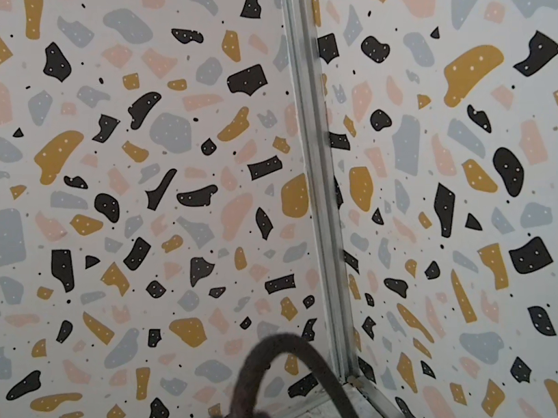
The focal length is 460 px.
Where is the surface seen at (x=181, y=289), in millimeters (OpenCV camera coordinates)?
(-149, 111, 689)

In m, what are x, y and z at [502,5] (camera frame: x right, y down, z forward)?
(0.186, -0.162, 0.396)

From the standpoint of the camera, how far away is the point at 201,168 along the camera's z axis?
2.147 ft

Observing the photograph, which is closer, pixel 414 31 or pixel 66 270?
pixel 414 31

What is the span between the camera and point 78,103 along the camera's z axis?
566mm

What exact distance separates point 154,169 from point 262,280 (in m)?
0.24

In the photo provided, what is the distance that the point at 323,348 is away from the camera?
2.716 feet

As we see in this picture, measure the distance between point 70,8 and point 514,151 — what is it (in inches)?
20.24

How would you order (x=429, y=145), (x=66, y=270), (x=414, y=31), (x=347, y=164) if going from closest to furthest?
(x=414, y=31)
(x=429, y=145)
(x=66, y=270)
(x=347, y=164)

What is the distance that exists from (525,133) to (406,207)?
0.616 feet

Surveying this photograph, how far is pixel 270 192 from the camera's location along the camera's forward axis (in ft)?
2.32

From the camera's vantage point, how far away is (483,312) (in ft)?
1.73

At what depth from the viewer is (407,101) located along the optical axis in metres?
0.53

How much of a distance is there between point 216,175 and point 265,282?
188mm

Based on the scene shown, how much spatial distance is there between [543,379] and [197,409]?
49.1 centimetres

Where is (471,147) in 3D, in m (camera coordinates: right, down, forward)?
(0.188, -0.058, 0.471)

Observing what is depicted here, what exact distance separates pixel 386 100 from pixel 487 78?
0.465 feet

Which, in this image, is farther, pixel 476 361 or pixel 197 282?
pixel 197 282

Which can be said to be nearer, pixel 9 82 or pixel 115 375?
pixel 9 82

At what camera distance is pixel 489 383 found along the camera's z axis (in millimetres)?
554

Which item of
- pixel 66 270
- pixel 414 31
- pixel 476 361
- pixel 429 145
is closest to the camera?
pixel 414 31

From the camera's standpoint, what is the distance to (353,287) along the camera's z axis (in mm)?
766

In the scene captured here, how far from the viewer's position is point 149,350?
68.9 centimetres
